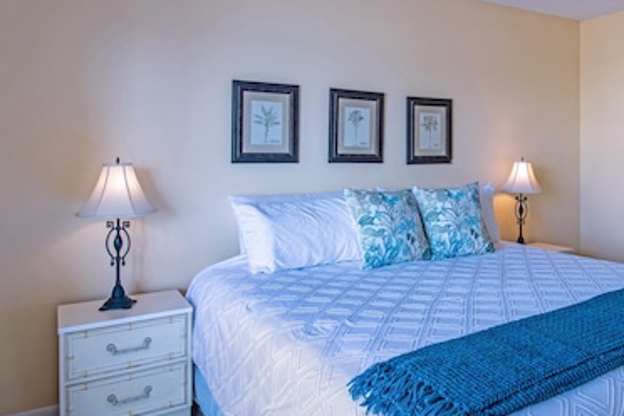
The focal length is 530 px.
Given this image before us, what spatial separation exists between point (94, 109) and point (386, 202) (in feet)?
4.95

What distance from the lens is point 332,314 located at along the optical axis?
186 cm

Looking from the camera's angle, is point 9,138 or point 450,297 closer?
point 450,297

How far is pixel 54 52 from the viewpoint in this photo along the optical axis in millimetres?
2707

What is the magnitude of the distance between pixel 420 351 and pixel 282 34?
2247 mm

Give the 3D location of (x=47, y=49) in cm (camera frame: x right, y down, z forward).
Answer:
(-120, -74, 269)

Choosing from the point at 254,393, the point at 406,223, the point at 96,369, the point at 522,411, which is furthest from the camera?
the point at 406,223

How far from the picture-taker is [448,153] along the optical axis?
3.66 metres

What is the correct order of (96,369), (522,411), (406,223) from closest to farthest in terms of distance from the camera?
(522,411)
(96,369)
(406,223)

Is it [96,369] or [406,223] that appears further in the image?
[406,223]

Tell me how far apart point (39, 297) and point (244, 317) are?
1.23m

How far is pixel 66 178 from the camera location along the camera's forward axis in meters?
2.74

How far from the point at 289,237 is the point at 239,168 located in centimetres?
59

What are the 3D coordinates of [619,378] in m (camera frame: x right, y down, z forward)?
(0.80, 0.44, 1.28)

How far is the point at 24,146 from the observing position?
8.80ft

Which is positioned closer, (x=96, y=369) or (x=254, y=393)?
(x=254, y=393)

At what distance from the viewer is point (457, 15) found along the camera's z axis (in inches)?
144

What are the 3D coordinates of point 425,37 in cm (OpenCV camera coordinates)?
(78, -117, 355)

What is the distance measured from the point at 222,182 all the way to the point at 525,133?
2397mm

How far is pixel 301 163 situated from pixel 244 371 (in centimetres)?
156

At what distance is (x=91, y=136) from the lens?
278cm

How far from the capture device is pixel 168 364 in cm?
251

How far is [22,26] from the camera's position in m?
2.65
